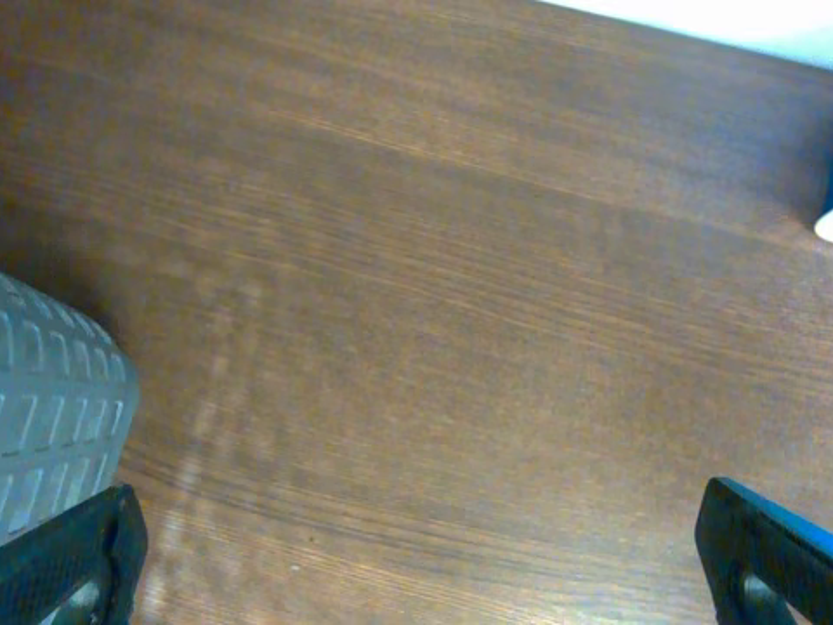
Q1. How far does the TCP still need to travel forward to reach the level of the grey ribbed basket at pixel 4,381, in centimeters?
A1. approximately 11.8 cm

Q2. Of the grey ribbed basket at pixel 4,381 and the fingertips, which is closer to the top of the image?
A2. the grey ribbed basket at pixel 4,381

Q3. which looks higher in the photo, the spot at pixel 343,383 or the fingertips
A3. the spot at pixel 343,383

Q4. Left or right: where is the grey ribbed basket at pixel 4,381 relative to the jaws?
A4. left

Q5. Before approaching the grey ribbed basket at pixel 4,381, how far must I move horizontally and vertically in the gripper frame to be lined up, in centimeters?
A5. left: 16.9 cm, then down: 5.1 cm

